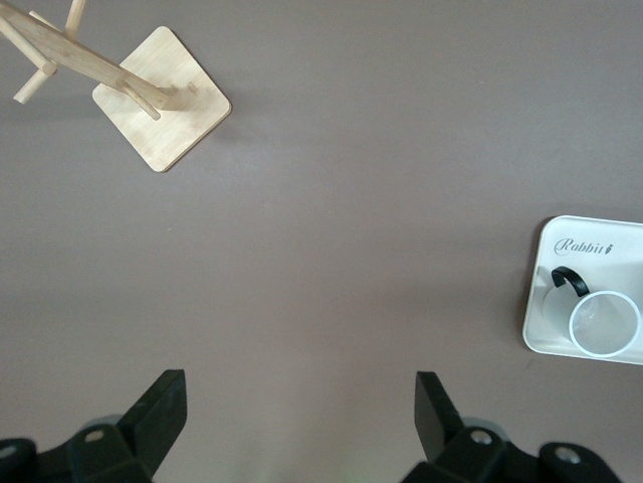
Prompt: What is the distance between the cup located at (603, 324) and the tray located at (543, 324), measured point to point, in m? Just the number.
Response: 0.082

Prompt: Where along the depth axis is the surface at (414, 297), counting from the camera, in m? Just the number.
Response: 0.625

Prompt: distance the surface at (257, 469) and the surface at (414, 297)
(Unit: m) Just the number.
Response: 0.409

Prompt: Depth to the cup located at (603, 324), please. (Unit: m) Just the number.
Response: 0.587

